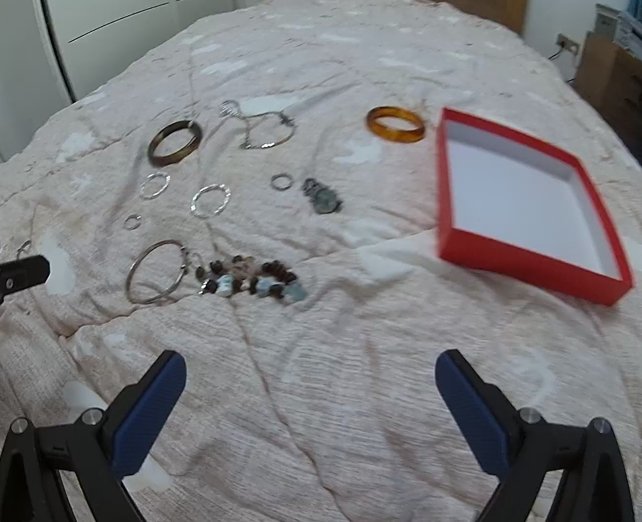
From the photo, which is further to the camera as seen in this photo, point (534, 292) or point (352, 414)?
point (534, 292)

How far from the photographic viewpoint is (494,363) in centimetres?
16.6

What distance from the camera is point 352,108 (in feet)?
1.174

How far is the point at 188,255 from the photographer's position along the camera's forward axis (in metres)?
0.233

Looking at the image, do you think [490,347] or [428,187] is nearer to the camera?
[490,347]

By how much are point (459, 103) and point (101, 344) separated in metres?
0.544

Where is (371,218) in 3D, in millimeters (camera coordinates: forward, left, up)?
(247, -42, 35)

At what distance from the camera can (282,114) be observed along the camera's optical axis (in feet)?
1.120

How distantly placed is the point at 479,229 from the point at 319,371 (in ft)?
0.615

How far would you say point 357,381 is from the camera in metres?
0.168

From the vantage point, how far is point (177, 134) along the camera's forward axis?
0.338 m

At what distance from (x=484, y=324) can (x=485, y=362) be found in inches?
1.12

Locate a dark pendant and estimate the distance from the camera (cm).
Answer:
[323,197], 26.2 cm

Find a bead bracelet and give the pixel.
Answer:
[251,279]

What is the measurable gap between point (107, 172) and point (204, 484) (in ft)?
1.214

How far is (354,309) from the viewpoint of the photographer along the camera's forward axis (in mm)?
195

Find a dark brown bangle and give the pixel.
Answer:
[174, 141]

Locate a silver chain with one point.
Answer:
(261, 127)

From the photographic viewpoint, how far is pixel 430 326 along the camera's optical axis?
18.6cm

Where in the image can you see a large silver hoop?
(157, 272)

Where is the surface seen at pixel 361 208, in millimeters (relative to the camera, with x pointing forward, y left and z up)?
(253, -35, 44)

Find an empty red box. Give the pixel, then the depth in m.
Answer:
(524, 201), 0.268 m

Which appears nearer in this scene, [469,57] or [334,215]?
[334,215]
